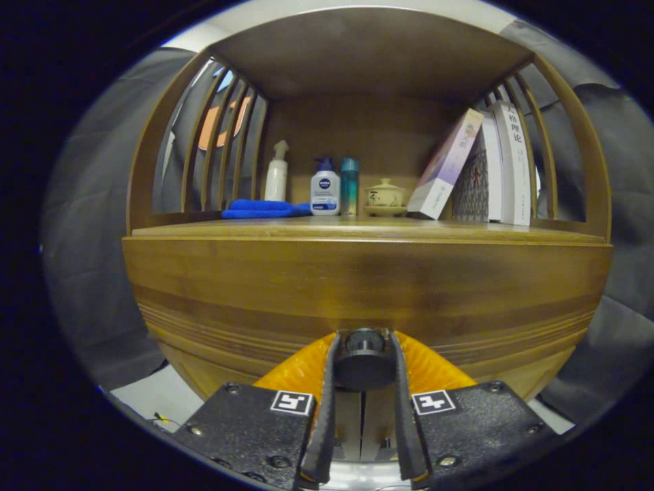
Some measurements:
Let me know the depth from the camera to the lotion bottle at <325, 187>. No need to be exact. Around 49 cm.
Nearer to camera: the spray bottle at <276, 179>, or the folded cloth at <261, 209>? That would be the folded cloth.
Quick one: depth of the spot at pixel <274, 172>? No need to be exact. 50 cm, roughly.
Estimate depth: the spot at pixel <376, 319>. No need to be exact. 13 cm from the camera.
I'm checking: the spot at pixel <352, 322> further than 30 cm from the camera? no
